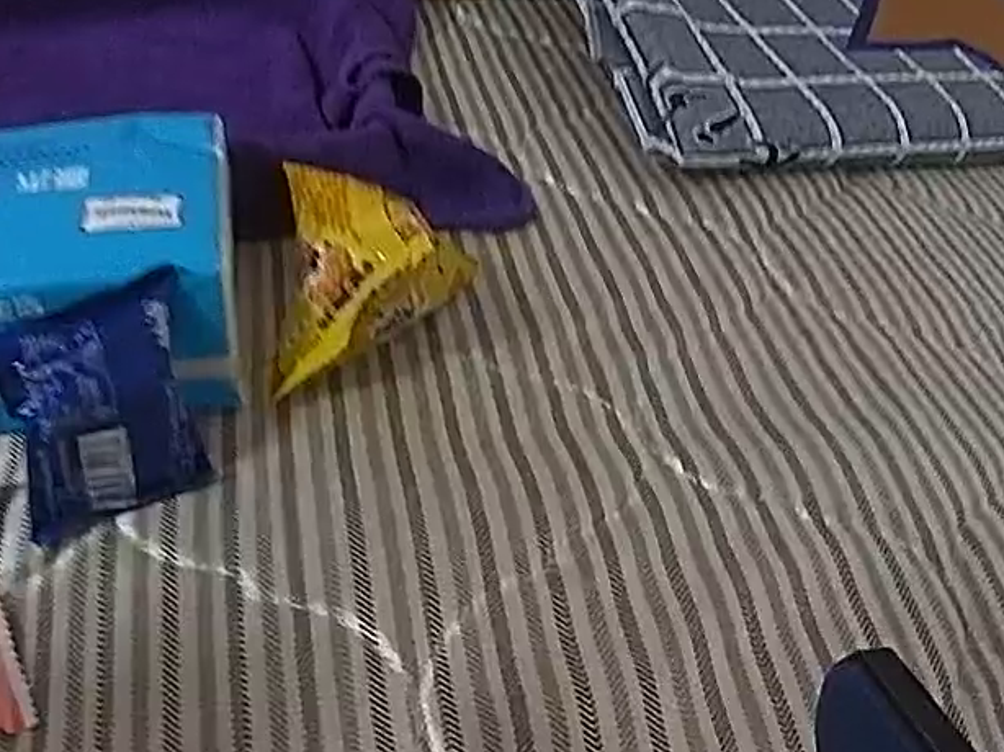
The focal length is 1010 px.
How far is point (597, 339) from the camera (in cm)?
31.9
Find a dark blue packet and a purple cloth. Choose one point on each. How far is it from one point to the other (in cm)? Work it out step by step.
Dark blue packet: at (98, 412), depth ≈ 24.2 cm
Purple cloth: at (90, 53), depth ≈ 45.8 cm
Offset in the image plane ≈ 18.2 cm
Depth offset = 45.8 - 24.2 = 21.6 cm
Distance = sqrt(offset in the image plane^2 + depth offset^2) = sqrt(18.2^2 + 21.6^2) = 28.2 cm
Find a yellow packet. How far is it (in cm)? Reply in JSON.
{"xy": [360, 257], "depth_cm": 27.4}
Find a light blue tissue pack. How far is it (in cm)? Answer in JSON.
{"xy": [25, 249], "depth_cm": 25.2}
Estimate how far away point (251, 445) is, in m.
0.284
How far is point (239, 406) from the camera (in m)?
0.288
